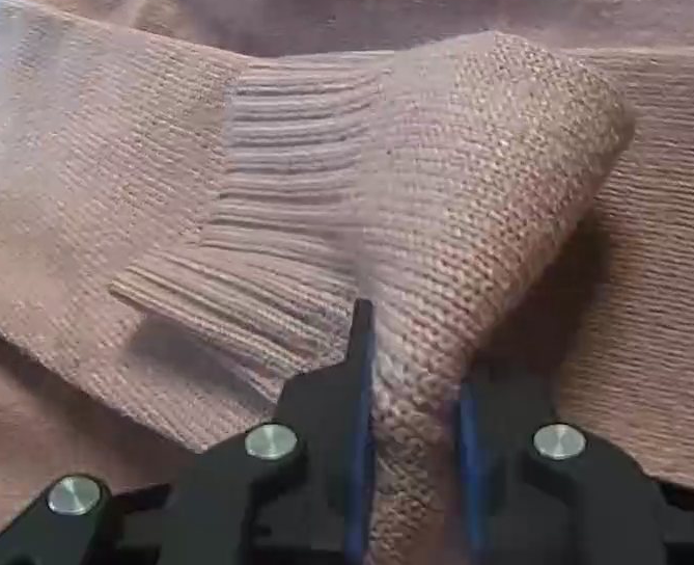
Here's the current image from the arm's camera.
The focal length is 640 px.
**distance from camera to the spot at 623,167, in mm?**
It's 149 mm away.

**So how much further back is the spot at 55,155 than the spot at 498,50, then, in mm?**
Estimated 118 mm.

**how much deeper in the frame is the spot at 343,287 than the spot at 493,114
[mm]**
Approximately 27 mm.

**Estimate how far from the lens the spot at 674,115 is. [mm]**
Depth: 142 mm.

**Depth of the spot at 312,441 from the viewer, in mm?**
That's 86 mm.

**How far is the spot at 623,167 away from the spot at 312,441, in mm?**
About 109 mm, straight-line.

